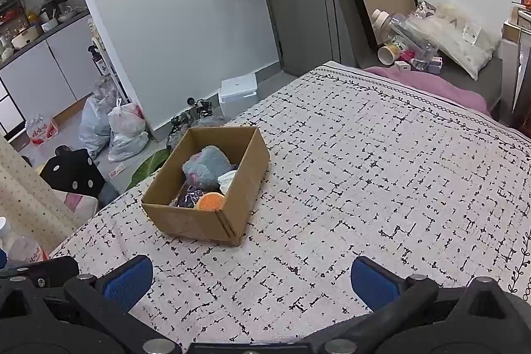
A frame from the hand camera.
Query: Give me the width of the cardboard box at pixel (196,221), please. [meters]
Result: Roughly 0.182 meters.
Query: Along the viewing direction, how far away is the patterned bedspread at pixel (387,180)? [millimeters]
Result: About 509 millimeters from the camera.
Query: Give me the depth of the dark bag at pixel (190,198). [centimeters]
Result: I'd say 53.6 centimeters.
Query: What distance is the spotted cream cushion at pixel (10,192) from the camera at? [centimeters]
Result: It's roughly 60.9 centimeters from the lens.
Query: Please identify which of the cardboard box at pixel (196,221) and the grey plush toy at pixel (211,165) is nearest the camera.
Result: I'd say the cardboard box.
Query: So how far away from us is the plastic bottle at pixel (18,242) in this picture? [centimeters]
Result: Around 40.1 centimeters.
